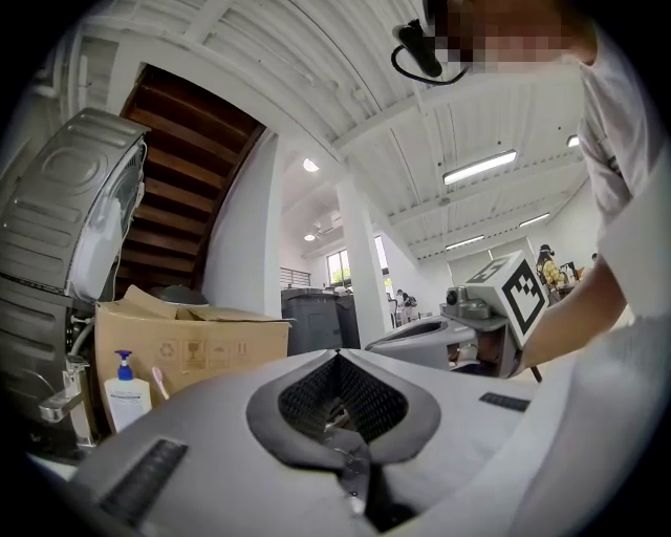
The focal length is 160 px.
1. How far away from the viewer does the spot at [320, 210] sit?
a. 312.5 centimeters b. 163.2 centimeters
a.
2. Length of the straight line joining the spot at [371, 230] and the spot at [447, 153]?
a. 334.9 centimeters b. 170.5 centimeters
b.
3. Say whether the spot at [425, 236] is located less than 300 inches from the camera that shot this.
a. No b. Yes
b.
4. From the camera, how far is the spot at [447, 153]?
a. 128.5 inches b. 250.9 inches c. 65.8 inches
c.
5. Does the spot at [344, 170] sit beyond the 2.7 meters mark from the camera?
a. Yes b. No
b.
